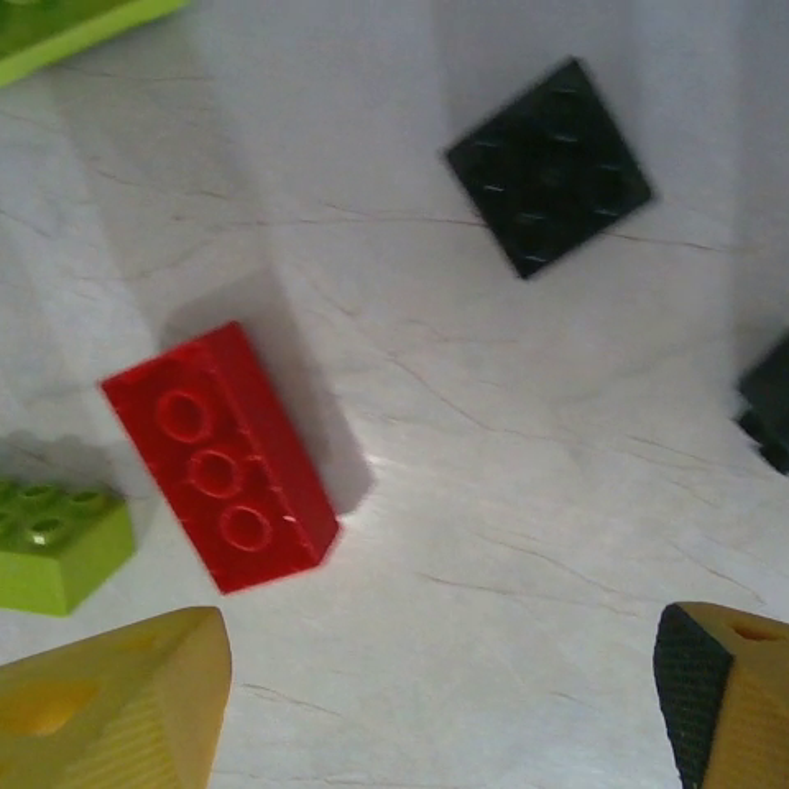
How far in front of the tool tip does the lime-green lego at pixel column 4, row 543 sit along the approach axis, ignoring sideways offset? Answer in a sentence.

The gripper's remaining advance to be level with the lime-green lego at pixel column 4, row 543 is 2.7 in.

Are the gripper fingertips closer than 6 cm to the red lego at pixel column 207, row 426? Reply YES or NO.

NO.

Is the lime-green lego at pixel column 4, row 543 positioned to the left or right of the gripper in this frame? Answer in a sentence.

To center on the lime-green lego at pixel column 4, row 543, the arm must translate left.

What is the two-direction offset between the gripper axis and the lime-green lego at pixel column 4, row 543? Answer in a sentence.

The in-plane displacement from the gripper axis to the lime-green lego at pixel column 4, row 543 amounts to 4.6 in left and 1.5 in down.

